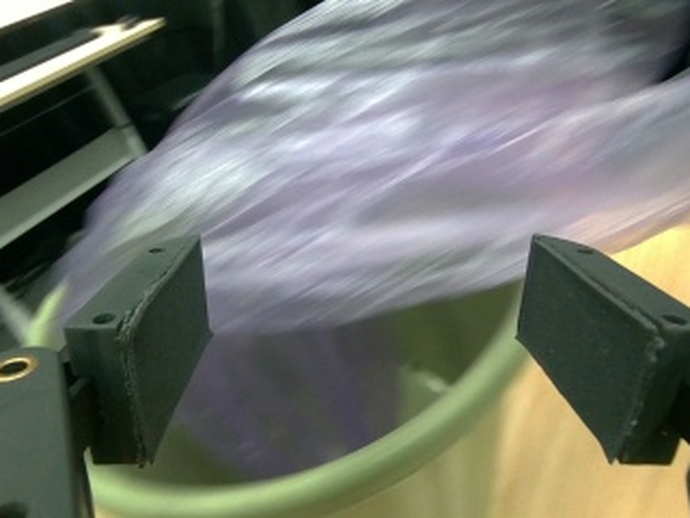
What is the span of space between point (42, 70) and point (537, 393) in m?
1.624

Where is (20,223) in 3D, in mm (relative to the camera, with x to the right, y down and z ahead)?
(-1199, -131, 1672)

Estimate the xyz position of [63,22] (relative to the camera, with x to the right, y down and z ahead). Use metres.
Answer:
(-1.034, -0.867, 1.667)

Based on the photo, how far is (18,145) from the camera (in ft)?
5.659

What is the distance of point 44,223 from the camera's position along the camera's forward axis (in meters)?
1.904

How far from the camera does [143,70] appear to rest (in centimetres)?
200.6

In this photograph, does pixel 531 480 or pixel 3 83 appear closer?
pixel 531 480

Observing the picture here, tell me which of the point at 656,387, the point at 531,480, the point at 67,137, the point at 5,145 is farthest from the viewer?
the point at 67,137

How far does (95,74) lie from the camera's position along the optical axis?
1722mm

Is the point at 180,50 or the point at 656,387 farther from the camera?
the point at 180,50

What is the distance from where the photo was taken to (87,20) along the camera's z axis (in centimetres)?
171.1

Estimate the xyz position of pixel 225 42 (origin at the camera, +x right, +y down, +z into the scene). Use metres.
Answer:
(-0.491, -0.886, 1.890)

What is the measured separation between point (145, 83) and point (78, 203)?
611 mm

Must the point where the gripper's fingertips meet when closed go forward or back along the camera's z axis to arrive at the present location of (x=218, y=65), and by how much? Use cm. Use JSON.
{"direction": "forward", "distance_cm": 185.9}

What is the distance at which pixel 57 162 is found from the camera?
184.7 cm

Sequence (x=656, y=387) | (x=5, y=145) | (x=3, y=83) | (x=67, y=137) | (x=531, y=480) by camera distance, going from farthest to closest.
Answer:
(x=67, y=137)
(x=5, y=145)
(x=3, y=83)
(x=531, y=480)
(x=656, y=387)

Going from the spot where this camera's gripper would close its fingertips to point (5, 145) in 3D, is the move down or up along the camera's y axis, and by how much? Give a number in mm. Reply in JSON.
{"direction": "up", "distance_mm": 425}

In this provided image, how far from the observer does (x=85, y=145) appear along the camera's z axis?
1.869 meters

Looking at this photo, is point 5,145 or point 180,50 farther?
point 180,50

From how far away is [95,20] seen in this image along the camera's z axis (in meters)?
1.717

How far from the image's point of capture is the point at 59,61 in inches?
55.65

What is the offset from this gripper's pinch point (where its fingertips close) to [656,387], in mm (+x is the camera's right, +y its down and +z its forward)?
(40, 17, -42)

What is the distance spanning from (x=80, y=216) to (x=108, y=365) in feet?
7.474

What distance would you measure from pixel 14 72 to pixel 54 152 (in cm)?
46.6

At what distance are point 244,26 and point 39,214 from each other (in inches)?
42.07

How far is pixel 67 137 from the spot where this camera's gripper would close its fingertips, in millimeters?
2156

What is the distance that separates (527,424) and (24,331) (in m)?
1.785
